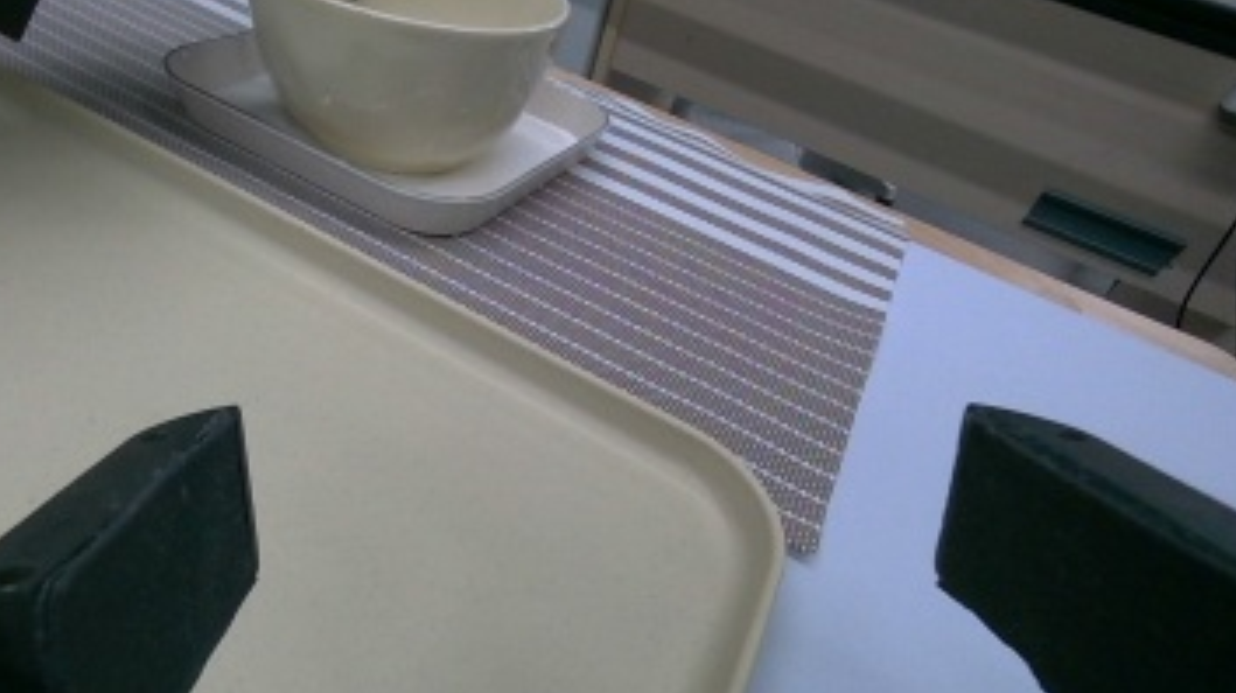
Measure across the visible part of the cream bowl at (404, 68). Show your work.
Physical span ≈ 10.5 cm
Edges: (267, 70), (544, 70)
Apparent span = 544 − 267 = 277 px
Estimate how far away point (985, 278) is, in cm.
35.7
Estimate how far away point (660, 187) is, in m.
0.352
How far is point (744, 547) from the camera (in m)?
0.186
